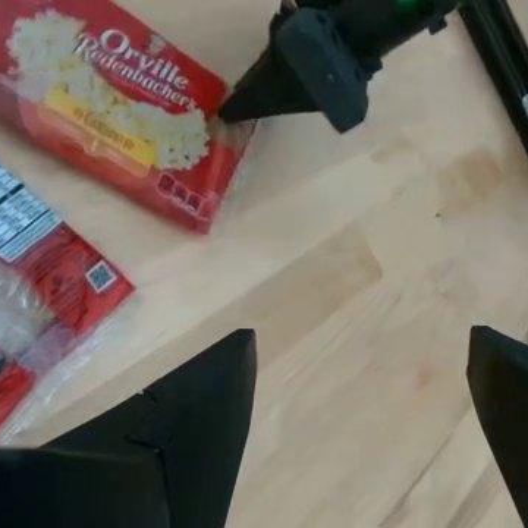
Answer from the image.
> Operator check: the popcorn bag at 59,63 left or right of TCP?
left
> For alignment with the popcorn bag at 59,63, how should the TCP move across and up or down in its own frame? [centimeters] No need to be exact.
15 centimeters left / 7 centimeters up
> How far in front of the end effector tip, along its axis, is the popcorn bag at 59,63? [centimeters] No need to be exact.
18 centimeters
